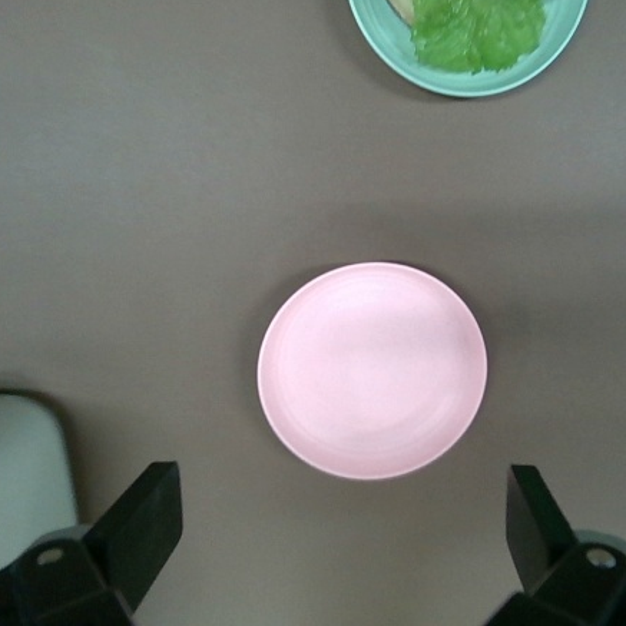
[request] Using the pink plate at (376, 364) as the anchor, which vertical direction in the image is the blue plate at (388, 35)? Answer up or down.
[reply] up
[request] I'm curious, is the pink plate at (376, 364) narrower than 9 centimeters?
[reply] no
